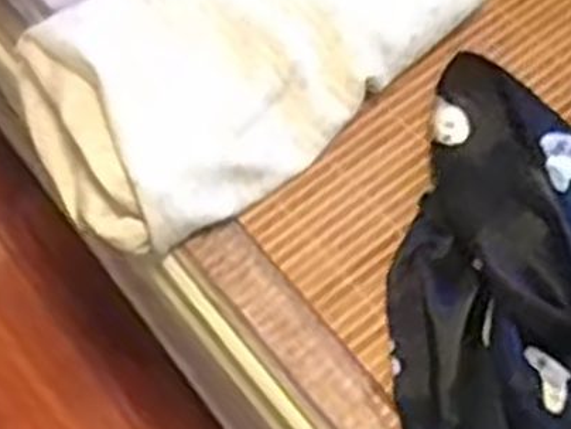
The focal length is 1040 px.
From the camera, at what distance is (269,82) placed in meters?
0.751

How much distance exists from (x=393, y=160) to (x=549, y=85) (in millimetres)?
143

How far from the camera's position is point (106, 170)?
2.319 feet

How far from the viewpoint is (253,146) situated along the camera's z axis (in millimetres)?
747

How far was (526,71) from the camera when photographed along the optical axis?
830mm

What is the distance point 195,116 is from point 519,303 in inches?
9.89

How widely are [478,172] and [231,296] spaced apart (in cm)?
19.6

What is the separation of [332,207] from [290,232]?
0.038 m

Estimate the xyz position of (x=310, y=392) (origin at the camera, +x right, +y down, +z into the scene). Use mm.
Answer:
(15, 118, 713)

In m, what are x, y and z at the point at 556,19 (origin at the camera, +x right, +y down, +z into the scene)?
(0.218, -0.159, 0.858)

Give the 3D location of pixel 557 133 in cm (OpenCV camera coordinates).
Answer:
(18.9, -5.8, 74.7)

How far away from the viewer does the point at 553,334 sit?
0.675 metres

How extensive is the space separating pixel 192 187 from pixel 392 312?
0.528 ft

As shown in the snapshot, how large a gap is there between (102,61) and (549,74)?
1.145 feet

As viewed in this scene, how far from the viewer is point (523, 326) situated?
686mm

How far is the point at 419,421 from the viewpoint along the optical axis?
0.687 m

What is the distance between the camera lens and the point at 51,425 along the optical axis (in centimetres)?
112.0

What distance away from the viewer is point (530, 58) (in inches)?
32.98
